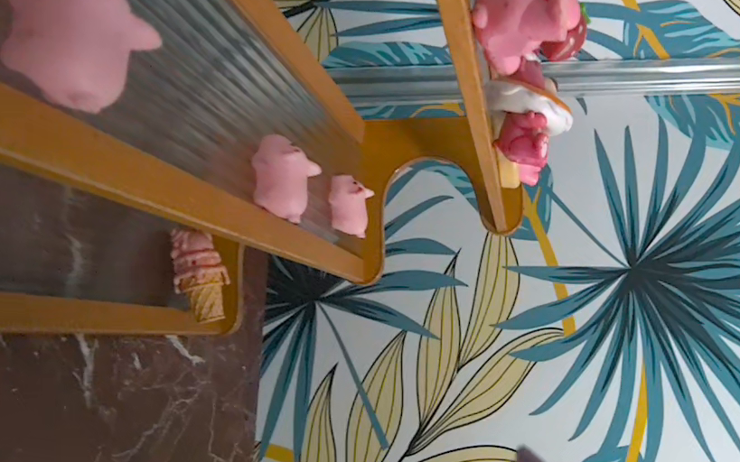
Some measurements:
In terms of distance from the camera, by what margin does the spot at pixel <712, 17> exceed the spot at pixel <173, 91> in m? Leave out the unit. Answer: 0.378
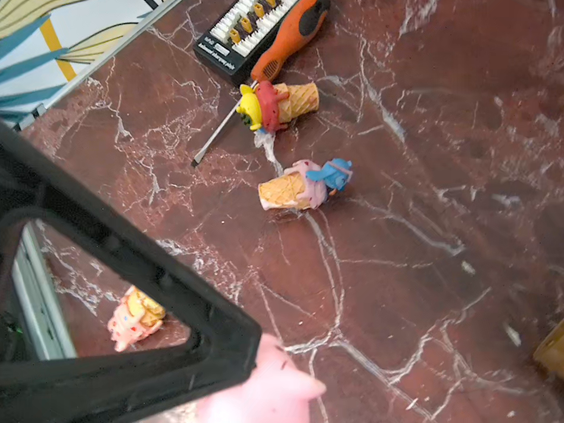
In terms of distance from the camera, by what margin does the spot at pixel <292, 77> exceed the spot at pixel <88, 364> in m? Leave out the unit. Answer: 0.319
